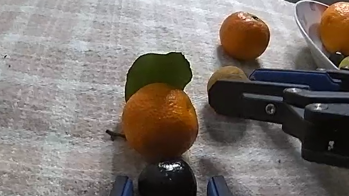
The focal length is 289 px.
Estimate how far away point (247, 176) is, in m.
0.15
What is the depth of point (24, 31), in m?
0.18
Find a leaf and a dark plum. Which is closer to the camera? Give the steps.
Leaf: at (158, 70), depth ≈ 13.7 cm
Dark plum: at (167, 186), depth ≈ 11.3 cm
Compare the depths: 11.3 < 13.7
Closer to the camera: dark plum
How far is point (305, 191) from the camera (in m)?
0.15
